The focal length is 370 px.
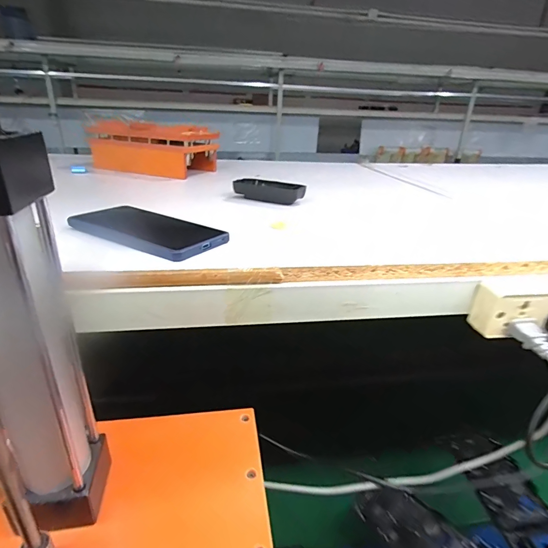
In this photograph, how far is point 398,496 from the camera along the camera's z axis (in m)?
0.525

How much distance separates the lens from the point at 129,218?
1.472ft

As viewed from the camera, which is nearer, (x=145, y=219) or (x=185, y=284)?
(x=185, y=284)

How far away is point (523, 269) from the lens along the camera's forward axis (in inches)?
14.80

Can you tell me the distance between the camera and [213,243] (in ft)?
1.213

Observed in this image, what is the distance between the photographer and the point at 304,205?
1.909ft

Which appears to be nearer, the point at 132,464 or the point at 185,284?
the point at 132,464

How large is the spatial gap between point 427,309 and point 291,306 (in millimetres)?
137

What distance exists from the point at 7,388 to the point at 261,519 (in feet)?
0.560

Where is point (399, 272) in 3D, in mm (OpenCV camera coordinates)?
(120, -2, 356)

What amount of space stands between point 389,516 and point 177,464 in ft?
1.249

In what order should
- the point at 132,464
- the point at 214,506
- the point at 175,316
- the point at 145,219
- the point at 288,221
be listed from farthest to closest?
the point at 288,221 > the point at 145,219 > the point at 175,316 > the point at 132,464 > the point at 214,506

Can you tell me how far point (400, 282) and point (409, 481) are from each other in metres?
0.246

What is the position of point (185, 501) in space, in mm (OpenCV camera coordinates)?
(-58, 148, 240)

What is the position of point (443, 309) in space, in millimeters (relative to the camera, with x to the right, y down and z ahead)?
(169, 35, 368)

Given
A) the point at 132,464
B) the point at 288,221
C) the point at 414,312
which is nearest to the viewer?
the point at 132,464

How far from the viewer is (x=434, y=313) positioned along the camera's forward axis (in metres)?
0.371

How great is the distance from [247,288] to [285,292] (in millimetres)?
36

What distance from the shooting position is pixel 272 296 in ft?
1.103

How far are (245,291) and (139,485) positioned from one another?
16.4 centimetres

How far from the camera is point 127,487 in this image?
246mm

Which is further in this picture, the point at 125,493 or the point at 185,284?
the point at 185,284

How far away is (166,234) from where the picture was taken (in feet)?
1.580
